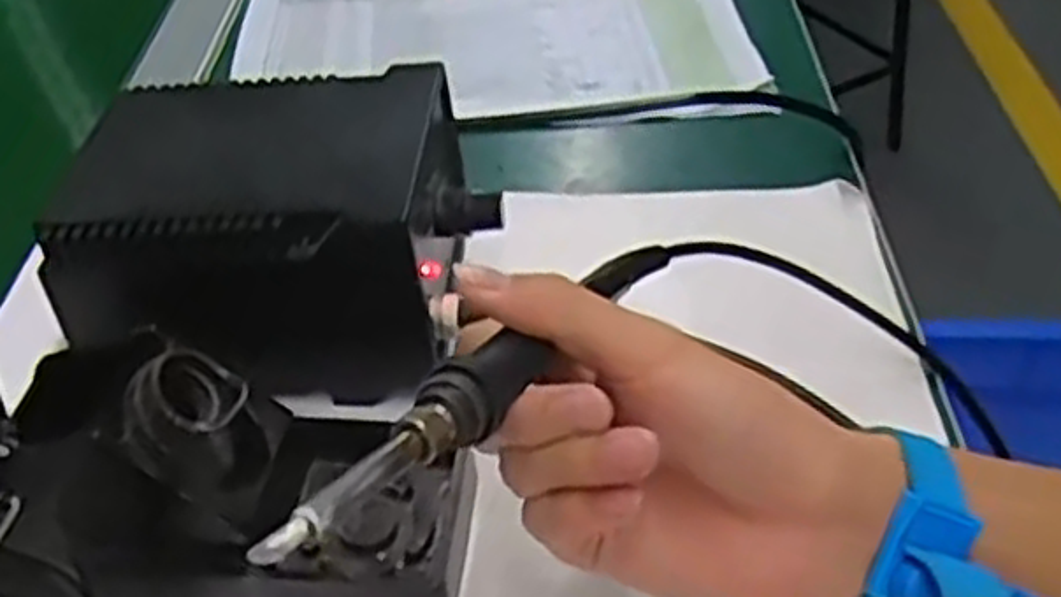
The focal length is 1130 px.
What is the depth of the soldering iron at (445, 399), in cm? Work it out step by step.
Edge pixels: (249, 560), (670, 253)
True size parallel to the image plane ≈ 14.5 cm
Apparent size = √((670 − 249)² + (560 − 253)²) = 521 px
Distance from the camera = focal length × true size ÷ apparent size = 1130 × 14.5 ÷ 521 = 31.4 cm
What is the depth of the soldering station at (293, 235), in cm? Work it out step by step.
Edge pixels: (37, 224), (496, 224)
True size parallel to the image plane ≈ 18.7 cm
Apparent size = 496 − 37 = 459 px
Distance from the camera = focal length × true size ÷ apparent size = 1130 × 18.7 ÷ 459 = 46.0 cm
